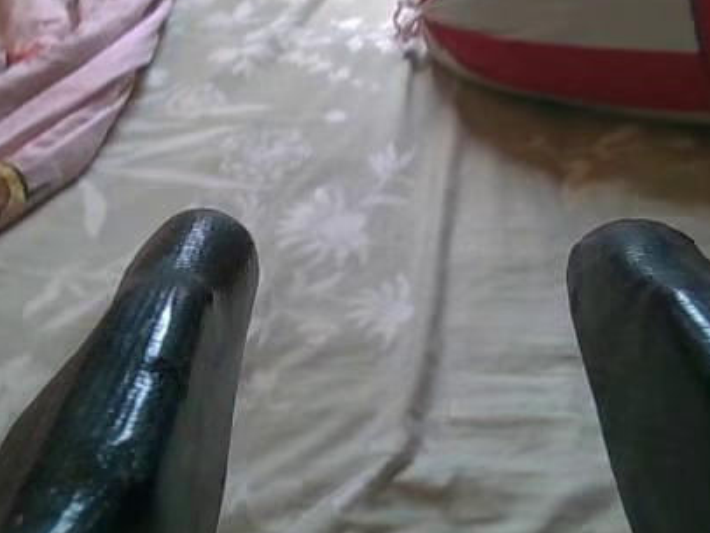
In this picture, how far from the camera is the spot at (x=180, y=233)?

Approximately 3.7 in.

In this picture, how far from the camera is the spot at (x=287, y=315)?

Approximately 20.7 in.

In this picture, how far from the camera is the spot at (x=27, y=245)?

Approximately 22.3 in.

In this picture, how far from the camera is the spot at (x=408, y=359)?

Approximately 19.7 in.

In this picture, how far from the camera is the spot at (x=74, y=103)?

Approximately 25.2 in.

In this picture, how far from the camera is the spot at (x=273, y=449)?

Approximately 17.7 in.

